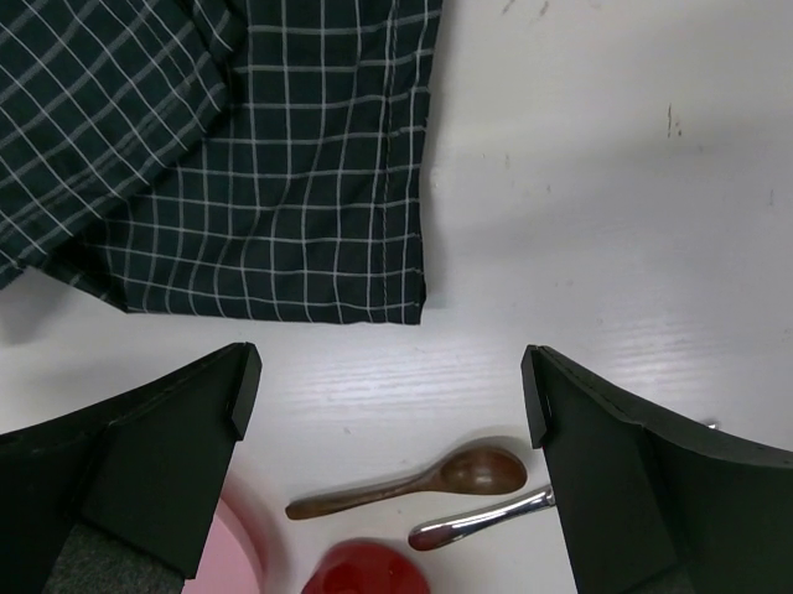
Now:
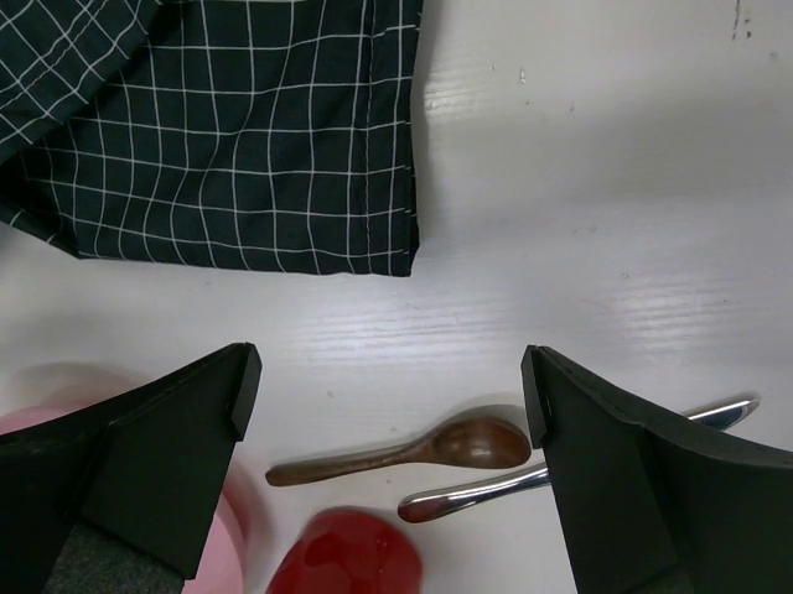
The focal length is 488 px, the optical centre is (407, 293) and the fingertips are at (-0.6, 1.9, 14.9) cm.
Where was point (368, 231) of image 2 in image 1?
[385, 288]
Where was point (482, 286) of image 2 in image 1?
[480, 332]
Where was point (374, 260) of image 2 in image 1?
[390, 311]
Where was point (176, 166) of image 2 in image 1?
[220, 234]
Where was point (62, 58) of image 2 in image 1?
[130, 149]
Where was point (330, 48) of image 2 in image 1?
[355, 144]
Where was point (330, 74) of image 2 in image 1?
[355, 163]
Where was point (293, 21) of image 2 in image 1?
[323, 122]
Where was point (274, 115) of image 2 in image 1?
[308, 195]
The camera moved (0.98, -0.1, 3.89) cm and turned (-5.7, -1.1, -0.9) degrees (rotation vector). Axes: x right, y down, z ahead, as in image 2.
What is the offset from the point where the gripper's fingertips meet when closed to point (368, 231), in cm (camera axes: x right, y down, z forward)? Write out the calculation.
In image 1: (385, 288)
Lens distortion: small
With the camera's turn undone = (385, 288) rotated by (5.7, 1.1, 0.9) degrees = (395, 239)
Shift in x = 395 - 368 = 27 px
Pixels from centre = 395 - 407 = -12 px
Depth = (focal length * move right - pixels from centre * move ahead) / shift = (488 * 0.98 - (-12) * 3.89) / 27 = (478.24 - (-46.68)) / 27 = 524.92 / 27 = 19.4 cm
Right of the camera = (x - centre x) * depth / focal length = (368 - 407) * 19.4 / 488 = -1.6 cm
Down from the camera = (y - centre y) * depth / focal length = (231 - 293) * 19.4 / 488 = -2.5 cm
From the fingertips = (right, down, depth) - fingertips = (-1.6, -2.5, 19.4) - (-0.6, 1.9, 14.9) = (-1.0, -4.4, 4.5) cm
Is that point where the fingertips would close? no
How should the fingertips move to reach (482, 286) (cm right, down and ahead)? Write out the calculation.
In image 1: (480, 332)
Lens distortion: small
With the camera's turn undone = (480, 332) rotated by (5.7, 1.1, 0.9) degrees = (489, 285)
Shift in x = 489 - 482 = 7 px, too small to triangulate
Depth ~ 21.6 cm
Right of the camera = (x - centre x) * depth / focal length = (482 - 407) * 21.6 / 488 = 3.3 cm
Down from the camera = (y - centre y) * depth / focal length = (286 - 293) * 21.6 / 488 = -0.3 cm
From the fingertips = (right, down, depth) - fingertips = (3.3, -0.3, 21.6) - (-0.6, 1.9, 14.9) = (3.9, -2.2, 6.7) cm
Is that point where the fingertips would close? no
